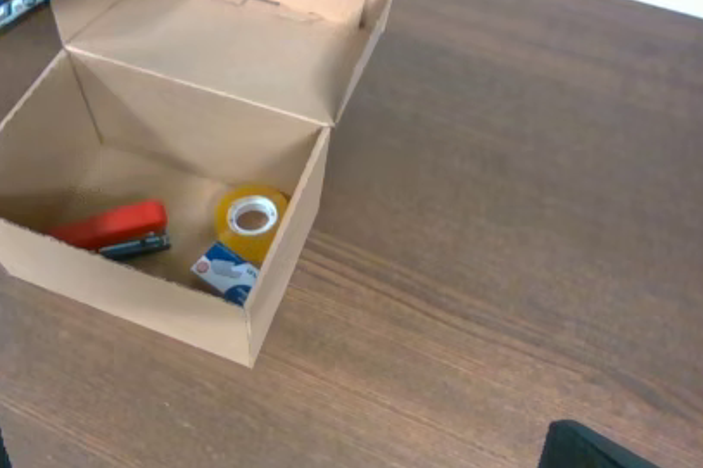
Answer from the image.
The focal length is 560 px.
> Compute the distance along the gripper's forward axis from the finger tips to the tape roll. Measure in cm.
32.0 cm
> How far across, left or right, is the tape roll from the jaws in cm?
2.0 cm to the left
